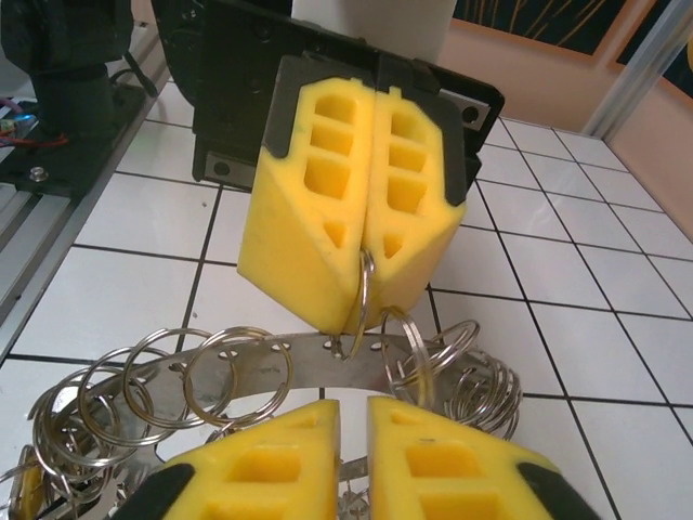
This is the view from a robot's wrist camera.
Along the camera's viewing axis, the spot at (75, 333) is 28.3 centimeters out.
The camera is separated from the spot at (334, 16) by 13.7 centimeters.
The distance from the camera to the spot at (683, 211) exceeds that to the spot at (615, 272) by 14.0 centimeters.
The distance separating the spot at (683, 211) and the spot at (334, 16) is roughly 68.9 centimeters.
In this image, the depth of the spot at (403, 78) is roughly 12.2 centimeters.
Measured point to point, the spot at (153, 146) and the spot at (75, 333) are 23.0 centimeters apart.
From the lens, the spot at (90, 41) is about 34.5 centimeters away.
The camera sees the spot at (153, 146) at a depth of 43.9 centimeters.
